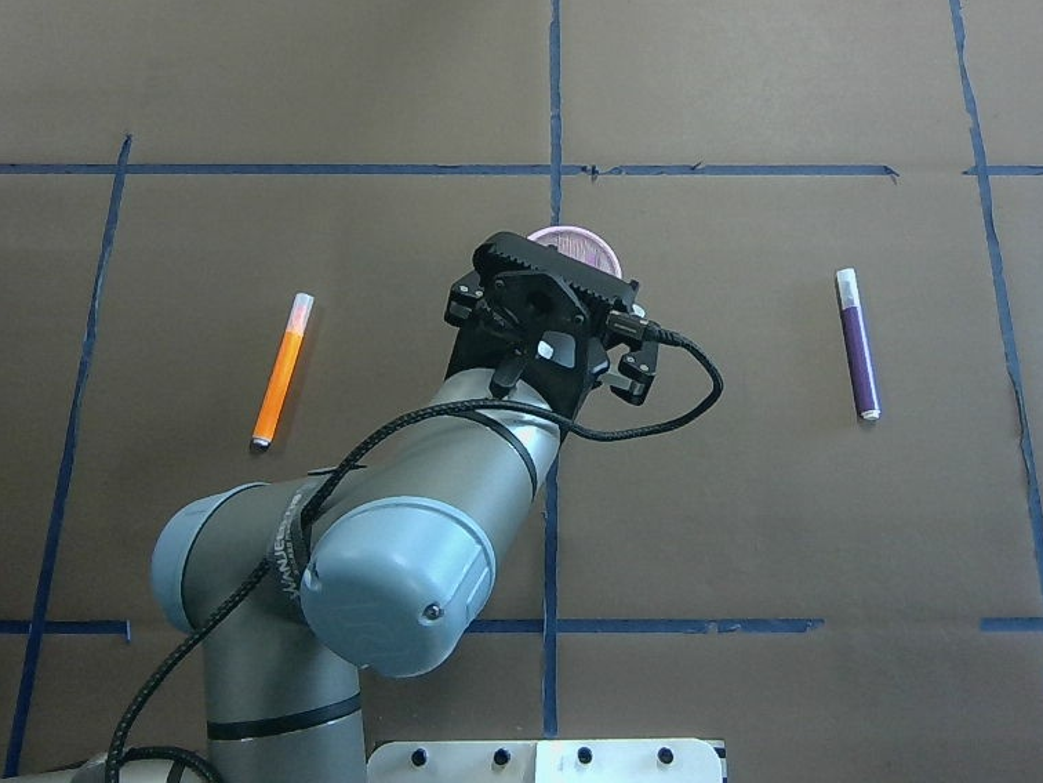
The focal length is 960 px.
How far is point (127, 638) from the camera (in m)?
0.752
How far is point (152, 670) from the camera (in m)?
0.744
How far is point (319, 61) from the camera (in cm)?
93.6
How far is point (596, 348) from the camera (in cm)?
60.8
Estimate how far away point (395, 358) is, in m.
0.830
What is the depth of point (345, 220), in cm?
88.1
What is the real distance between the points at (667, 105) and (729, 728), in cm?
54.5
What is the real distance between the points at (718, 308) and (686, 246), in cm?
6.5
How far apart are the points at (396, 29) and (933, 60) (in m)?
0.525
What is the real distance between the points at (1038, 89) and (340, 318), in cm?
69.4
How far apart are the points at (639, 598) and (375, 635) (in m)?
0.383
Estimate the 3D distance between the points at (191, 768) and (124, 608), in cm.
33.5
